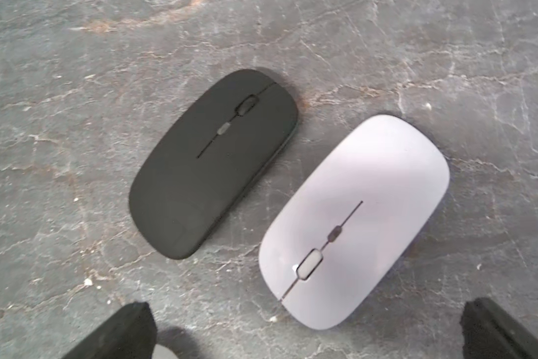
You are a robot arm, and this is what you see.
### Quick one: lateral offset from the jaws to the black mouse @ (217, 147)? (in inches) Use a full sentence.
For the fingers to line up with the black mouse @ (217, 147), the hand should shift 2.0 inches to the left.

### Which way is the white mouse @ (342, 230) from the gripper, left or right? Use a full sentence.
Aligning the TCP with the white mouse @ (342, 230) requires a shift to the right.

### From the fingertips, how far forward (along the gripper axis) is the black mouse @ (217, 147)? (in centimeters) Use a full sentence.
Moving straight along its axis, the tool tip reaches the level of the black mouse @ (217, 147) after 9.8 centimeters.

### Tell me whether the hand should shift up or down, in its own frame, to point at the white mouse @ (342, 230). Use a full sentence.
In the tool frame, pointing straight at the white mouse @ (342, 230) requires the gripper to move down.

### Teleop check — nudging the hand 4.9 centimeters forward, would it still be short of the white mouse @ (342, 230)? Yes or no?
Yes

